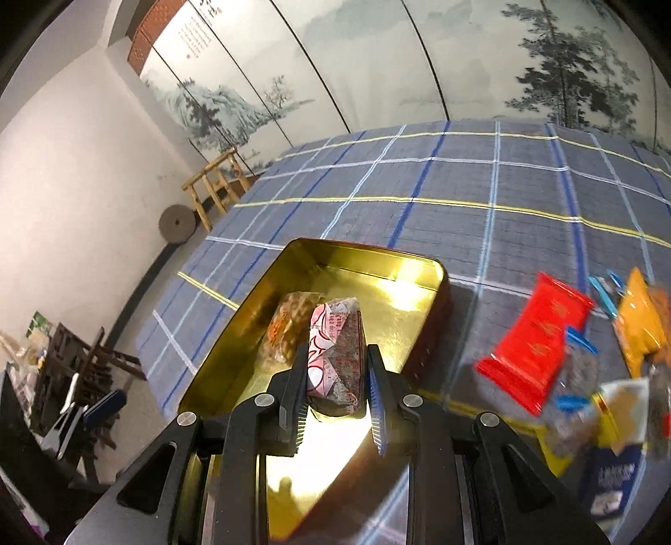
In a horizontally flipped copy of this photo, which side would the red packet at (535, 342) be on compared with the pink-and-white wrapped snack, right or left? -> Left.
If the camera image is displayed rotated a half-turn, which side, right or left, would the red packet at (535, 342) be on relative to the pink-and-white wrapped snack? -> Left.
